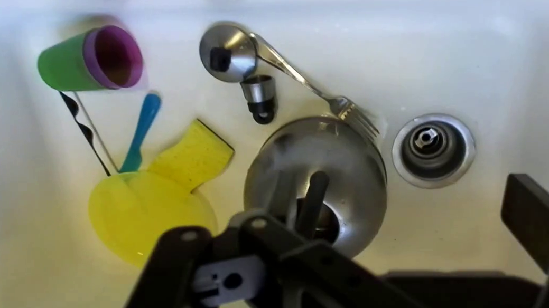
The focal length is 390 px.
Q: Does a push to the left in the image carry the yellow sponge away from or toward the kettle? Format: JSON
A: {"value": "away from"}
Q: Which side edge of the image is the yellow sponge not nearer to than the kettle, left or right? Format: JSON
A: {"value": "right"}
